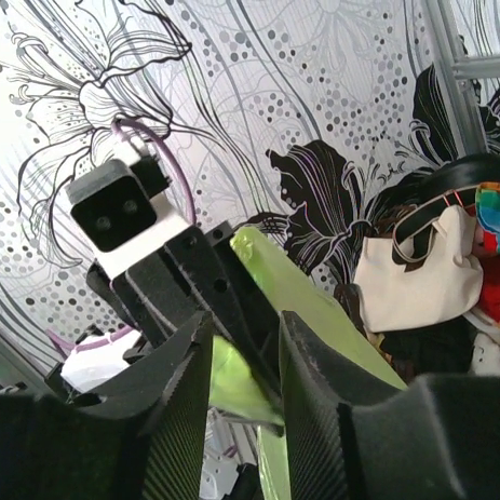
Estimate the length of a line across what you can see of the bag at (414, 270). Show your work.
Real span ~ 25.0 cm
Edges: (356, 283), (475, 258)
Apparent span = sqrt((475 - 356)**2 + (283 - 258)**2) = 122 px
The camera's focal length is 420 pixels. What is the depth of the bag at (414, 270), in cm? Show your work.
Depth = focal length * real span / apparent span = 420 * 25.0 / 122 = 86.1 cm
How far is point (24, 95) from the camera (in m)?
0.680
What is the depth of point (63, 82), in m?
0.688
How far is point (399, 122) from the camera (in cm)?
88.3
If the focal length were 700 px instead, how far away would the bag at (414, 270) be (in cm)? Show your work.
Depth = focal length * real span / apparent span = 700 * 25.0 / 122 = 143.4 cm
